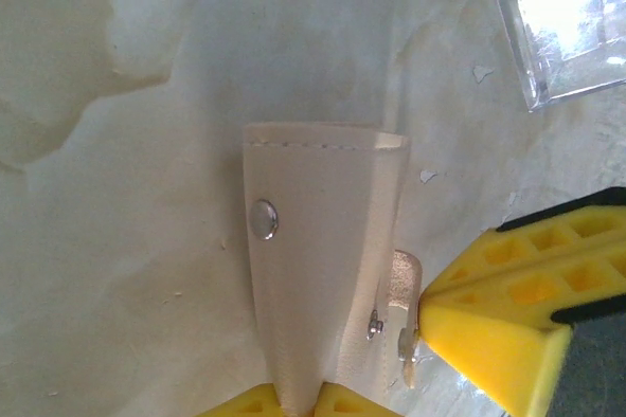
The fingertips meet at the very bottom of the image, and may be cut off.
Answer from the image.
In the hand cam, gripper up or down to aim squarely at the card holder at column 313, row 243? Answer: Up from the camera's view.
